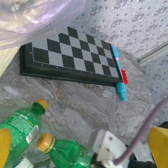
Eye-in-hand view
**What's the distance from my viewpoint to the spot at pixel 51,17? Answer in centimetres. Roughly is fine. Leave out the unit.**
9

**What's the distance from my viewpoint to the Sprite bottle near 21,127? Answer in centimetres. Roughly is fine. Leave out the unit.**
22

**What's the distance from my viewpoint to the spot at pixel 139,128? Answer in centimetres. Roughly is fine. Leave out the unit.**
53

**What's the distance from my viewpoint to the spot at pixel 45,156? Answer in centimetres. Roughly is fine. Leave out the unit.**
28

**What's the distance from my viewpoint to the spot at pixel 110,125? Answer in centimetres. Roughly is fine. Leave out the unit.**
44

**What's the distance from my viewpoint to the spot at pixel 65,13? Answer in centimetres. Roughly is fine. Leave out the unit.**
10

